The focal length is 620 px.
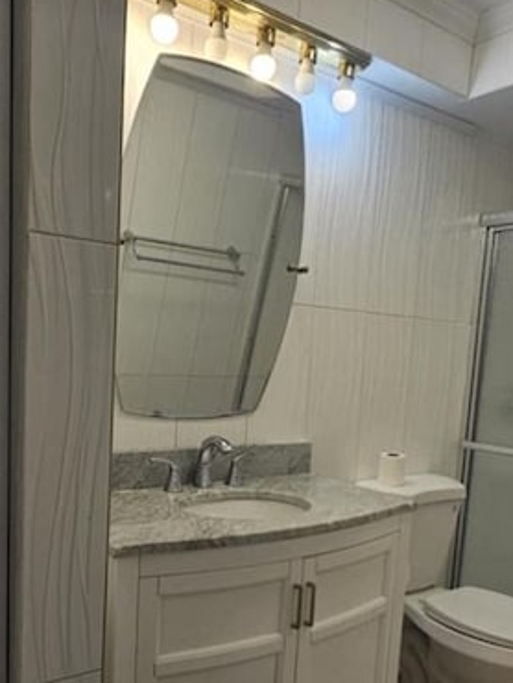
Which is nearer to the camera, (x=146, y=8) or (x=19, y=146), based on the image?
(x=19, y=146)

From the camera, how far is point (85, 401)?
36.3 inches

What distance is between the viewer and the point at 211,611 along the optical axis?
1.23 meters

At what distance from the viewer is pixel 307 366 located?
2.06 m

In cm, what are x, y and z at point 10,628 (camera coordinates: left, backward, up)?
(38, -88, -45)

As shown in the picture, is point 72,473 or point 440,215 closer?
point 72,473

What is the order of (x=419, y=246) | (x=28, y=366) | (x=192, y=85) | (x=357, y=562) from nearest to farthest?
(x=28, y=366), (x=357, y=562), (x=192, y=85), (x=419, y=246)

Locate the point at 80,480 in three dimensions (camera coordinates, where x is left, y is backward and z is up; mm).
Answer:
(272, -919, -220)

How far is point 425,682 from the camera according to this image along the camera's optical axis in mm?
2021

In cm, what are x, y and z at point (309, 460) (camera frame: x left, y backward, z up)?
(-17, -205, -41)

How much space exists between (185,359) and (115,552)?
76 centimetres

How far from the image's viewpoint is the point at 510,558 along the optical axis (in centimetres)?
245

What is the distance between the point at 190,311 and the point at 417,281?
1.00m

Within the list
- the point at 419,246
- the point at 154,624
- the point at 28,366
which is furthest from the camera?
the point at 419,246

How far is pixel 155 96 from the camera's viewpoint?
1730mm

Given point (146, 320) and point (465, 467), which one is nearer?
point (146, 320)

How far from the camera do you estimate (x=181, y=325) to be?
5.85ft

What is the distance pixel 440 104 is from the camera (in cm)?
229

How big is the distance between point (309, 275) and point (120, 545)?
1183 mm

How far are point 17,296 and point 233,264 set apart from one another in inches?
40.5

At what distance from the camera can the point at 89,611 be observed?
93 centimetres

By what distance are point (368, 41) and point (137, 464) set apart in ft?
4.47

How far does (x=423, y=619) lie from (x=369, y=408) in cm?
74
